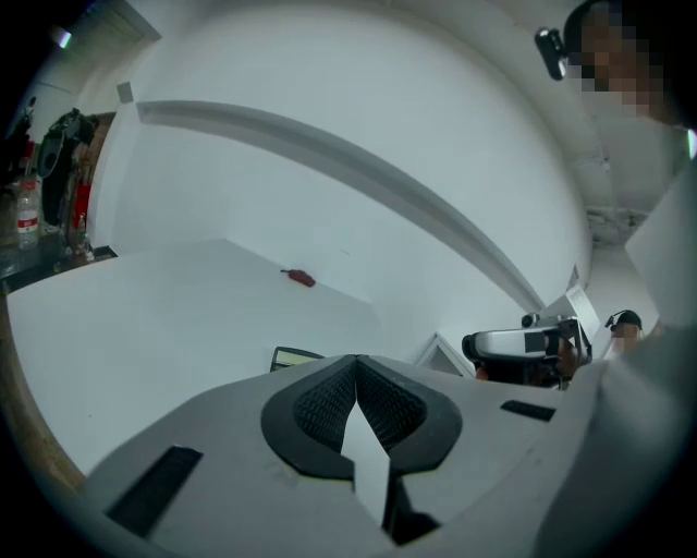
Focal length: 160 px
### Check which of the spot at pixel 380,132 and the spot at pixel 274,254 is farther from the camera.
Options: the spot at pixel 274,254 | the spot at pixel 380,132
the spot at pixel 274,254

### Is it the spot at pixel 401,356 or the spot at pixel 441,205 that's closer to the camera?
Options: the spot at pixel 401,356 | the spot at pixel 441,205
the spot at pixel 441,205

### How far does the spot at pixel 283,132 lie from the point of view of this shot?
Options: 24 inches | 51 inches
24 inches

